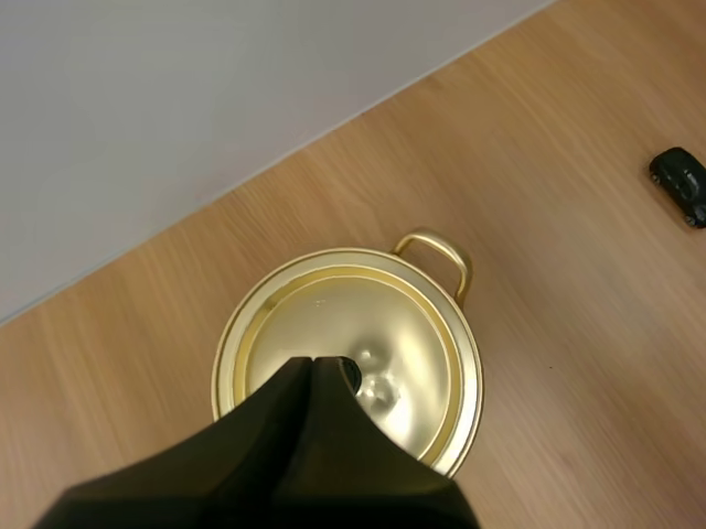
Input: Depth ordering question: the point at column 232, row 341 in front of the small black car at column 683, row 183 relative to the camera?
Output: yes
Input: Distance of the lid at column 381, row 332 from the lens?
Output: Its depth is about 27.6 cm.
Input: Work out how far the point at column 398, row 473 is from the camera's viewpoint.
Output: 5.6 cm, roughly.
Input: Can you tell how far the point at column 603, row 200 is from the camera?
Output: Its depth is about 34.8 cm.
